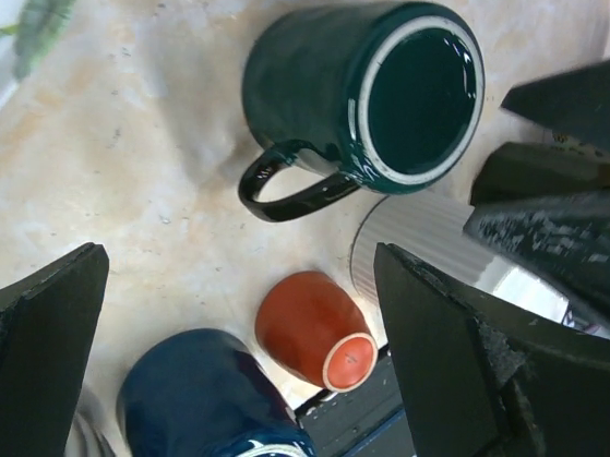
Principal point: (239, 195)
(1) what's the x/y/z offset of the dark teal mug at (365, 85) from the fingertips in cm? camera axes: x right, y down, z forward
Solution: 4.8, -6.2, 3.2
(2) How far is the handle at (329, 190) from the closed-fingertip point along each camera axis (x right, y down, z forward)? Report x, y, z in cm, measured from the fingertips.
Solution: 4.0, -2.2, 5.9
